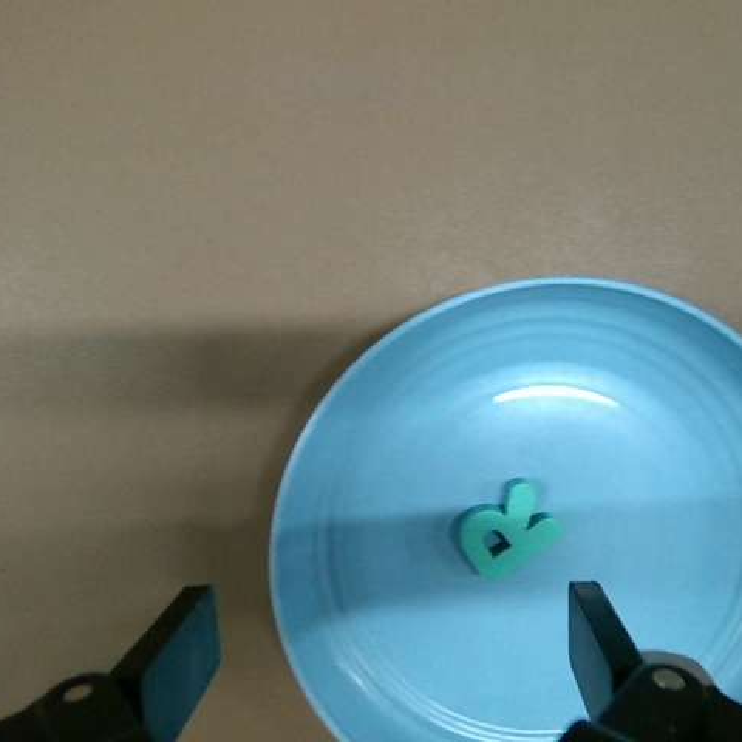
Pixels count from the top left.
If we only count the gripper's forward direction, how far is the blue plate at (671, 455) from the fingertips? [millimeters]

60mm from the fingertips.

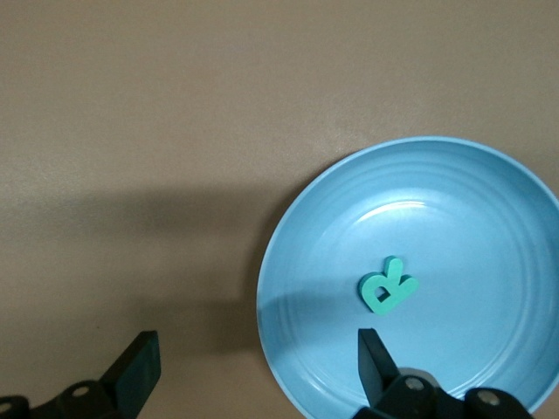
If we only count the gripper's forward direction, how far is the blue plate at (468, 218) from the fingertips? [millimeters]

56mm from the fingertips.

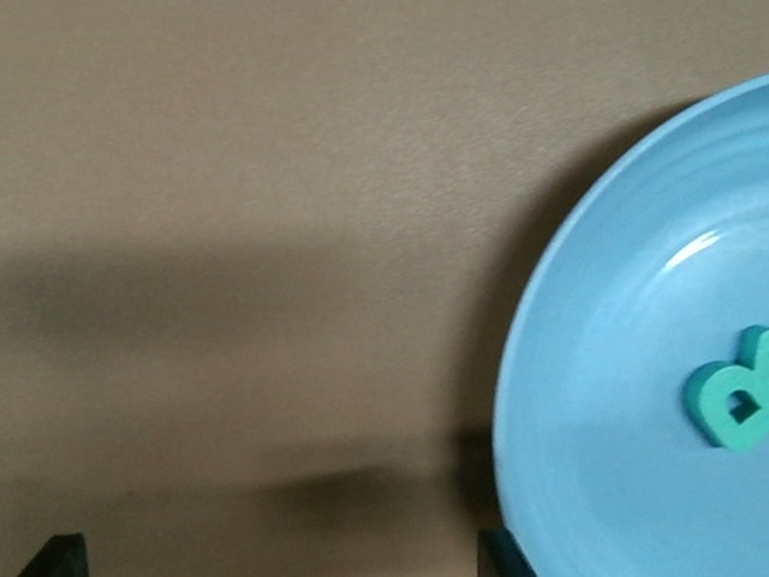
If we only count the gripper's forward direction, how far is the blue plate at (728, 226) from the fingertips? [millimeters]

39mm from the fingertips.

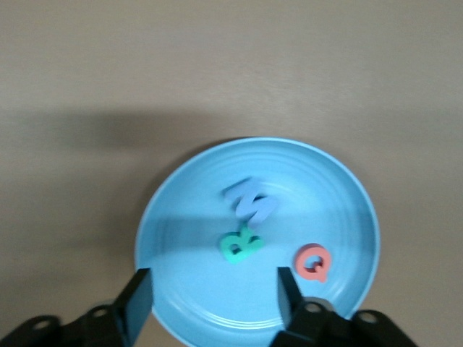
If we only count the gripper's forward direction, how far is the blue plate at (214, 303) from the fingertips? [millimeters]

80mm from the fingertips.

